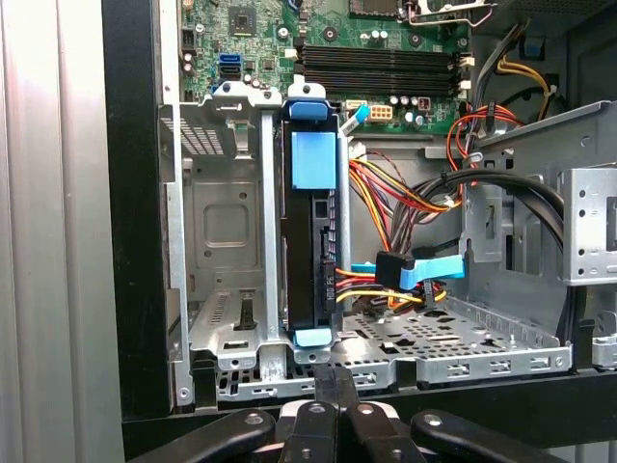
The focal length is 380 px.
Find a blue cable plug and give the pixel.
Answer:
[410, 271]

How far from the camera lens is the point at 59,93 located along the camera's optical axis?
304 mm

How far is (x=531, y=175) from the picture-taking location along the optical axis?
0.876ft

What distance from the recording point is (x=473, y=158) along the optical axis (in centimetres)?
30.9

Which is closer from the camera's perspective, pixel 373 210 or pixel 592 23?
pixel 373 210

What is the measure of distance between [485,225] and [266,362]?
0.691 feet

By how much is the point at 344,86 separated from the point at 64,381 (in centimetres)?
33.8

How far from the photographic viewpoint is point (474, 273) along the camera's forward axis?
337 millimetres

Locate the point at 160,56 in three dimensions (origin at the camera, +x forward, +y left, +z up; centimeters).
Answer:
(15.7, 6.1, 7.5)

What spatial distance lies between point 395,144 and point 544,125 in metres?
0.121

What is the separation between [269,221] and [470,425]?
4.53 inches

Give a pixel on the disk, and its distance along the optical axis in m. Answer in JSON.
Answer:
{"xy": [309, 252], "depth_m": 0.184}

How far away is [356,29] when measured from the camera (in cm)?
32.0

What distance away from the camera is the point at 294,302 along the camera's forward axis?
18.4cm

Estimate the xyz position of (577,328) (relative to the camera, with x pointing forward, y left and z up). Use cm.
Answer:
(19.1, -13.7, -4.7)

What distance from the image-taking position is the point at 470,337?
0.805ft

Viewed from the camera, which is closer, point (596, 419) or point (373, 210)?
point (596, 419)

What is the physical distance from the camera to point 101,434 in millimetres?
320

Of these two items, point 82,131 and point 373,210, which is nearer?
point 373,210
